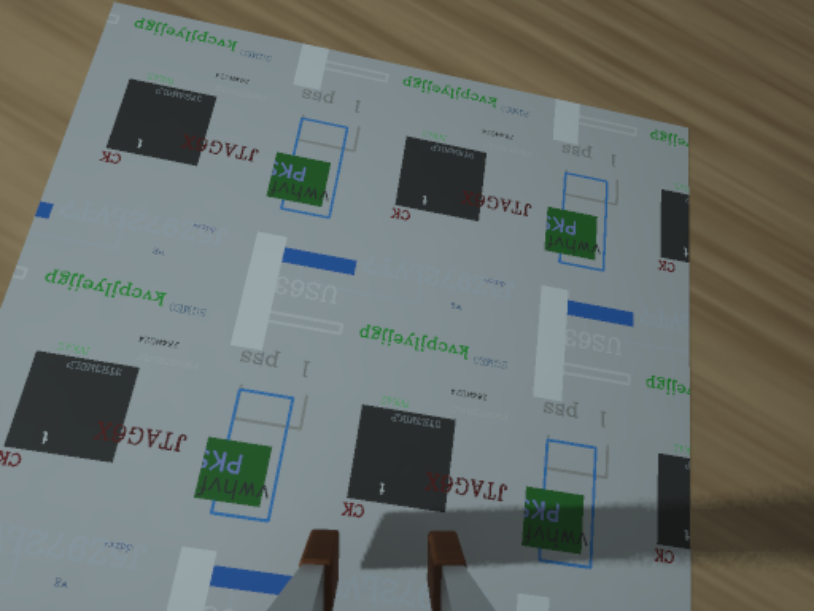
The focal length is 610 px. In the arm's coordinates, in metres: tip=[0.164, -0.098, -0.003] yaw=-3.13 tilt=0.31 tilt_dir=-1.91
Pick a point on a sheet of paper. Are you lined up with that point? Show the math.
Sheet of paper: at (344, 338)
Where the gripper would land: (379, 552)
Error right in the image ≈ -0.012 m
Error up in the image ≈ 0.060 m
Image right, in the arm's axes = (cos(yaw), sin(yaw)) = (cos(-3.13), sin(-3.13)) = (-1.000, -0.012)
Image up, in the arm's axes = (-sin(yaw), cos(yaw)) = (0.012, -1.000)
Move = error right · image right + error up · image up = -0.012 · (-1.000, -0.012) + 0.060 · (0.012, -1.000) = (0.013, -0.060) m
New position = tip + move = (0.164, -0.098) + (0.013, -0.060) = (0.177, -0.158) m
Length of the move = √(0.013² + (-0.060)²) = 0.061 m
Lined up (within 0.02 m)? 0.061 ≥ 0.02, so no
